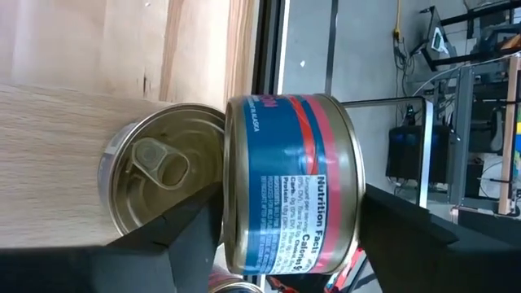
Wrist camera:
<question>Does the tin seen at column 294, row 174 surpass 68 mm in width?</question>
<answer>No</answer>
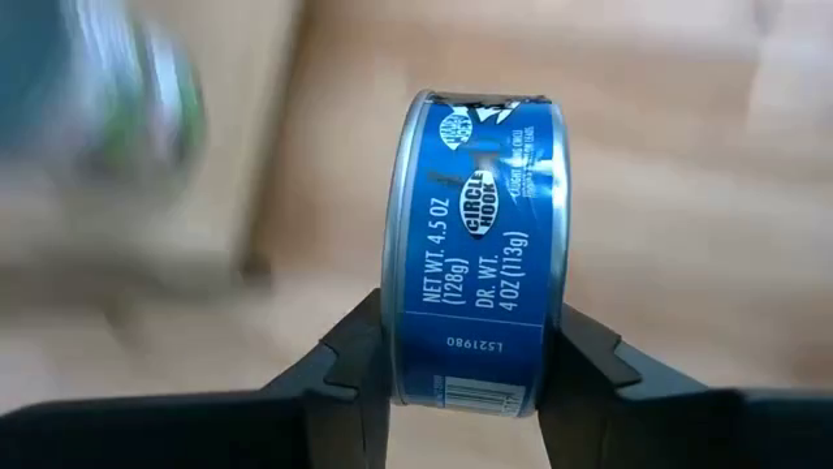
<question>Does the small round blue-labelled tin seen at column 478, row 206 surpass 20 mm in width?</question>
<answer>Yes</answer>
